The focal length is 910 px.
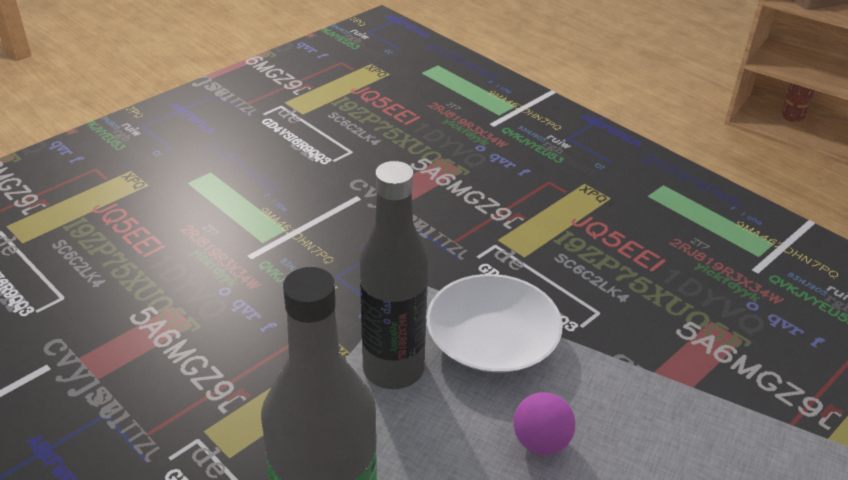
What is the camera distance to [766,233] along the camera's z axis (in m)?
1.05

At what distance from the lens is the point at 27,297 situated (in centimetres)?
94.5

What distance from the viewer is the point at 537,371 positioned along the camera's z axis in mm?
883

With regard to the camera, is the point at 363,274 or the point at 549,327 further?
the point at 549,327

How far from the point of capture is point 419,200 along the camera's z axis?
108.6 centimetres

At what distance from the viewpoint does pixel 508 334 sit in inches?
35.99

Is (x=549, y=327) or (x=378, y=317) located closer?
(x=378, y=317)

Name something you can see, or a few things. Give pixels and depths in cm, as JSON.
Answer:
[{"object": "bottle", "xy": [393, 285], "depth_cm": 77.5}, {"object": "ball", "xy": [544, 423], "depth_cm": 77.5}]

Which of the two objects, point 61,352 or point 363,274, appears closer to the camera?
point 363,274

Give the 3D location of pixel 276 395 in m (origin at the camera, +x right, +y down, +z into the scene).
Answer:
(-0.094, 0.099, 0.582)

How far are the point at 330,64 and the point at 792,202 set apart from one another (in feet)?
4.36

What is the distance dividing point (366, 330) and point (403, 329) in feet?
0.12

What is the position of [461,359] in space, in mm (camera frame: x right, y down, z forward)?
(36, 115, 875)

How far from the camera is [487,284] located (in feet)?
3.10

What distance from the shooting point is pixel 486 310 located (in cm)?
93.9

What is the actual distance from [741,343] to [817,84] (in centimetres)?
154.2

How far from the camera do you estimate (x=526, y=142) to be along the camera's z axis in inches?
46.67

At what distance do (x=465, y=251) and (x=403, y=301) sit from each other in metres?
0.24
